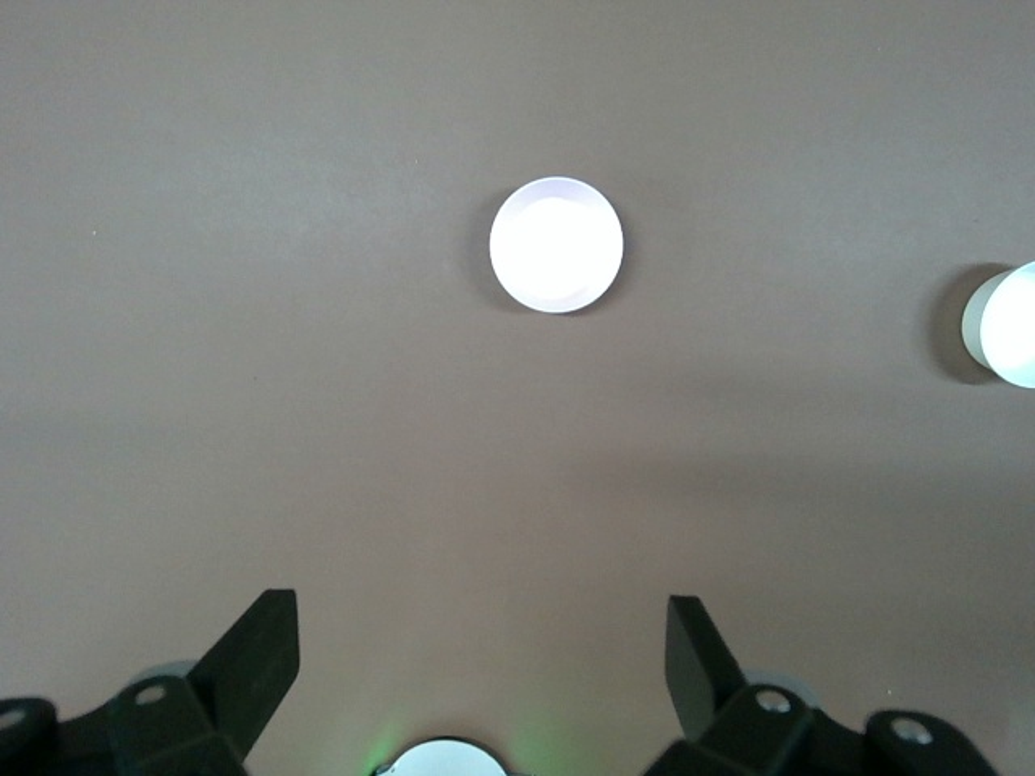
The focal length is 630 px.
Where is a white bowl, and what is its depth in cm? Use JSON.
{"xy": [1006, 324], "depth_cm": 57.9}
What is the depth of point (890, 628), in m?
0.664
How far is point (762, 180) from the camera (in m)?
0.593
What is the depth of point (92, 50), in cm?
58.5
